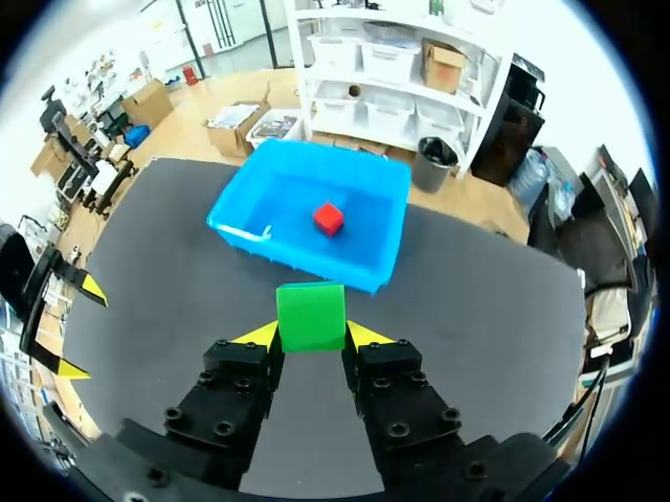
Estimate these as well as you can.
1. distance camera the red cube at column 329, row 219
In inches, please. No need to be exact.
11 inches
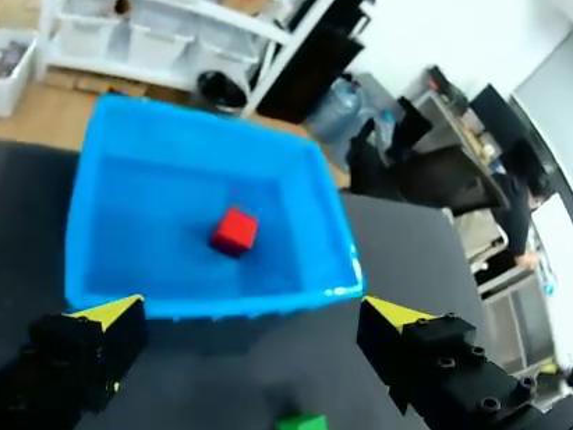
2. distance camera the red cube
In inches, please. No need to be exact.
10 inches
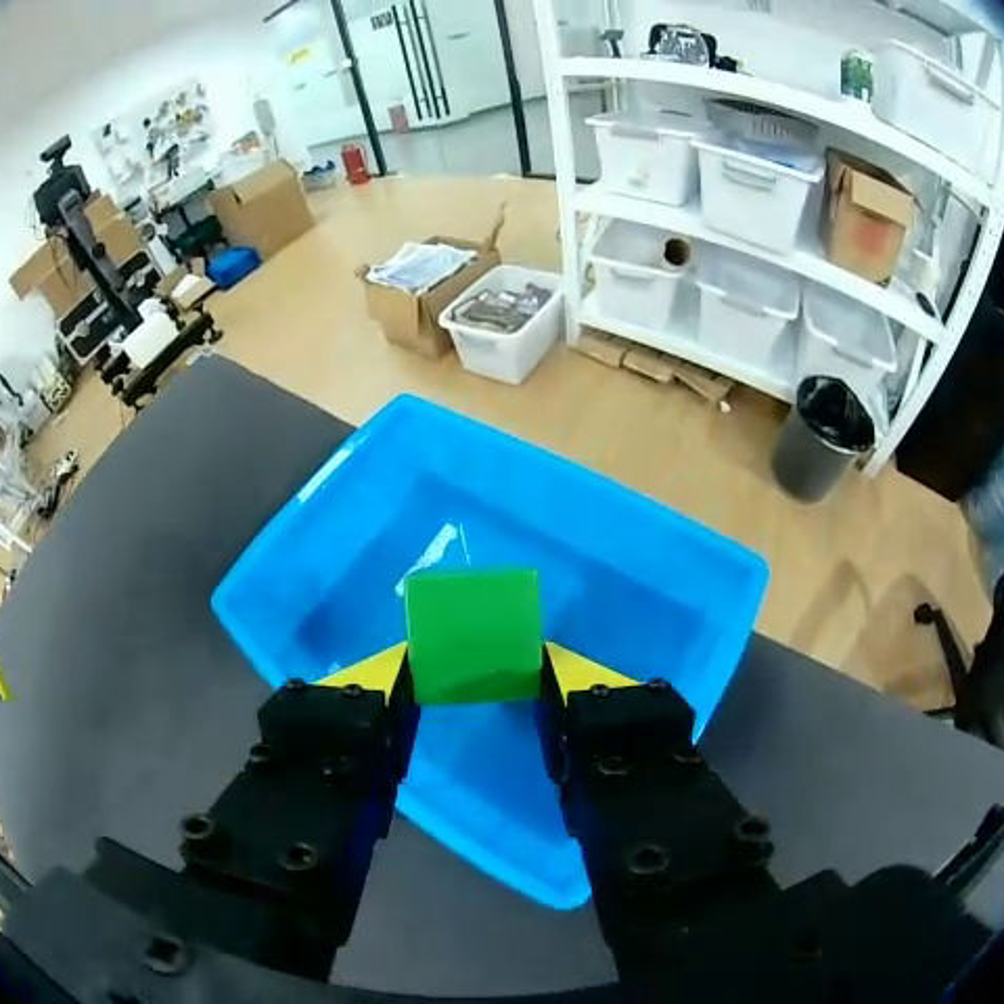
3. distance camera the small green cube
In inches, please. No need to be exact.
4 inches
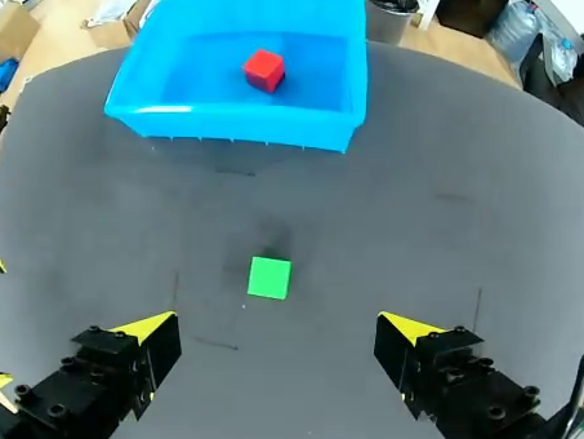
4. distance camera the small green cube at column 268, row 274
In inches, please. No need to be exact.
8 inches
